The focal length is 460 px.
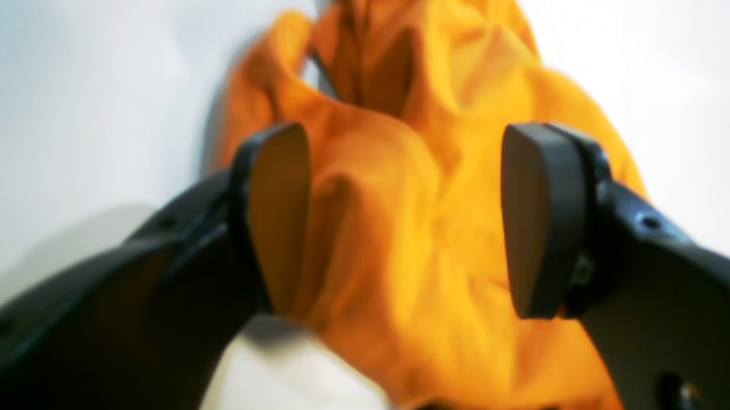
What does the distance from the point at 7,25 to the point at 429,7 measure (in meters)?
0.146

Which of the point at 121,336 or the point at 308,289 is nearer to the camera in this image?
the point at 121,336

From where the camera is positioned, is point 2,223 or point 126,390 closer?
point 126,390

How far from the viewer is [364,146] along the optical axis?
0.161 meters

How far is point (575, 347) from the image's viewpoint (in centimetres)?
18.3

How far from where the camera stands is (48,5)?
164 millimetres

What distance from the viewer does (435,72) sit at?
0.176 metres

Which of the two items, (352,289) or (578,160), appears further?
(352,289)

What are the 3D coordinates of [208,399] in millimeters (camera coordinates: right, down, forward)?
(-59, 74, 185)

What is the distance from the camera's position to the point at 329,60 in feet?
0.695

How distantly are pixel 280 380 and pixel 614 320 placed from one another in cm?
15.3

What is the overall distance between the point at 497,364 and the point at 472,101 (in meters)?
0.101

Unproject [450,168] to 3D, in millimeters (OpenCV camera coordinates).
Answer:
(34, -14, 174)

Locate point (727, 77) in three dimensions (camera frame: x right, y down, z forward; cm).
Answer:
(42.6, -14.9, 48.1)

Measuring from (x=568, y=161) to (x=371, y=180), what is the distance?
79mm

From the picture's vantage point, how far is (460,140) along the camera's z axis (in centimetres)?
17.5

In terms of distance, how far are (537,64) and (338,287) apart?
0.444 feet

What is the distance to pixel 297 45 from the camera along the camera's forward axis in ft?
0.578

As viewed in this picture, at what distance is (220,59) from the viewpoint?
0.191m

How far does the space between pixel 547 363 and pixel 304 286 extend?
0.100 meters

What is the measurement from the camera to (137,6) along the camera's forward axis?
177mm
